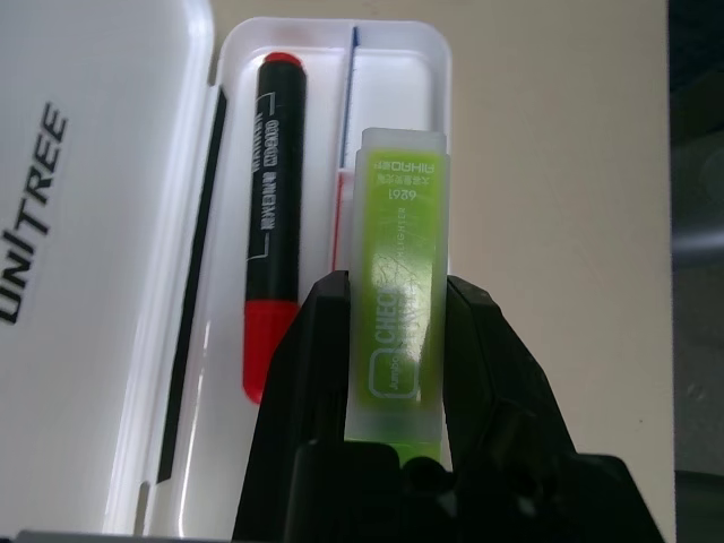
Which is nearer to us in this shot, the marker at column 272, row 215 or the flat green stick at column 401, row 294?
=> flat green stick
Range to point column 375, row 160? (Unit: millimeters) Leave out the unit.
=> 112
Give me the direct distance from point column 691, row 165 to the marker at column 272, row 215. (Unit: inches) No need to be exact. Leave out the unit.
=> 12
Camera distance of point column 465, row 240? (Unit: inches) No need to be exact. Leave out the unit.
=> 6
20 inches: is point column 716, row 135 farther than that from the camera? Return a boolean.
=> false
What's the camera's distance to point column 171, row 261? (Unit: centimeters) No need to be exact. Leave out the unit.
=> 15
